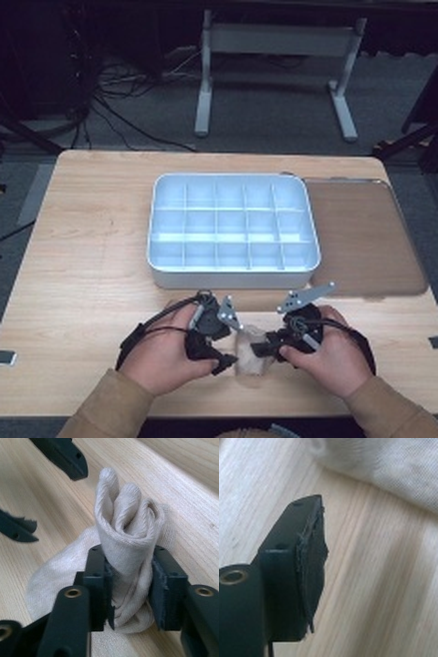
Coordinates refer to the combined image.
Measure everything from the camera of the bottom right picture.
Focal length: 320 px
What distance separates the sock near (x=426, y=443) from the spot at (x=431, y=611)? (in centimeters) No need to be exact. Digits only.
7

the depth at the sock near (x=426, y=443)? (in centimeters) No need to be exact. Digits only.
12

From where the camera stands, is the spot at (x=297, y=525) or the spot at (x=295, y=472) closer?
spot at (x=297, y=525)

What's the z-distance of the spot at (x=431, y=611) from the camera? (in centimeters) No need to be exact. Digits only.
13

